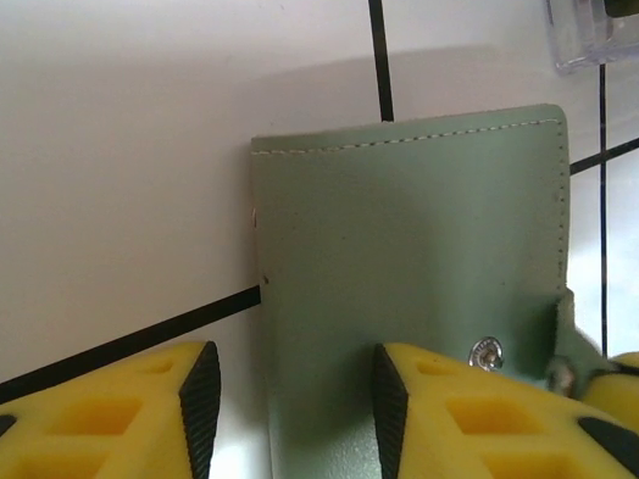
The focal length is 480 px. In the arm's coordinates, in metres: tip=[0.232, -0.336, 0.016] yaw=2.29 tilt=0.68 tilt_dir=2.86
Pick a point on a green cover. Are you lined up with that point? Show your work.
Green cover: at (414, 232)
Where the gripper would land, going straight down: (295, 364)
Error right in the picture ≈ 0.021 m
Error up in the picture ≈ 0.025 m
Picture right, in the arm's axes = (cos(yaw), sin(yaw)) = (cos(2.29), sin(2.29)) = (-0.659, 0.752)
Picture up, in the arm's axes = (-sin(yaw), cos(yaw)) = (-0.752, -0.659)
Move = error right × picture right + error up × picture up = 0.021 × (-0.659, 0.752) + 0.025 × (-0.752, -0.659) = (-0.033, -0.001) m
New position = tip + move = (0.232, -0.336) + (-0.033, -0.001) = (0.199, -0.337) m
Length of the move = √((-0.033)² + (-0.001)²) = 0.033 m
Lined up (within 0.02 m)? 0.033 ≥ 0.02, so no
